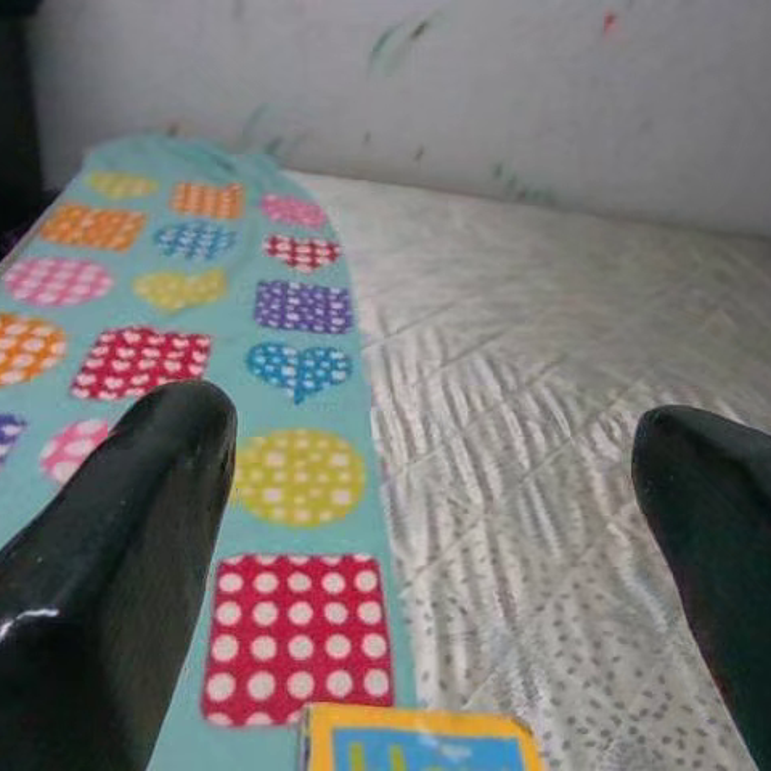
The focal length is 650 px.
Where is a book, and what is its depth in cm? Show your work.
Position in the image: (416, 742)
Endpoints: (305, 737), (534, 737)
Size in pixels = 534 - 305 = 229 px
Physical size ≈ 15.7 cm
Depth = focal length × physical size / size in pixels = 650 × 15.7 / 229 = 44.6 cm
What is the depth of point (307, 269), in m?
0.972
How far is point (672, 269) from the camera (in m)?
1.277
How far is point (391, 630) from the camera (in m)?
0.499
